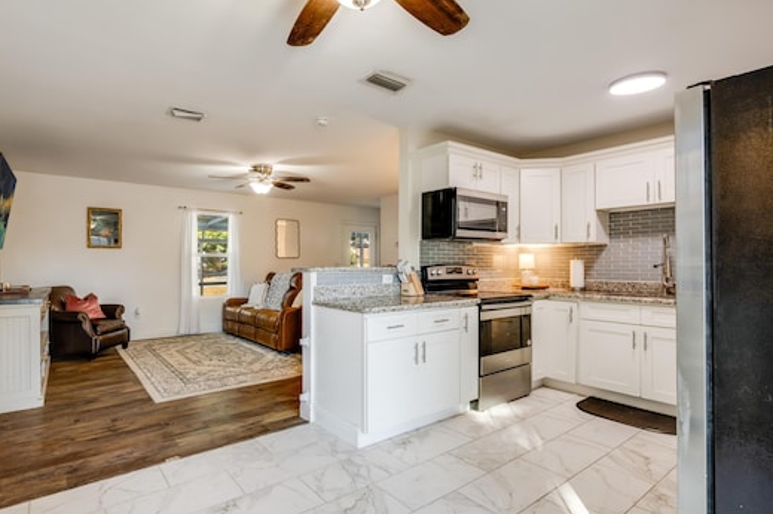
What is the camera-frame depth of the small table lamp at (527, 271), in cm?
446.1
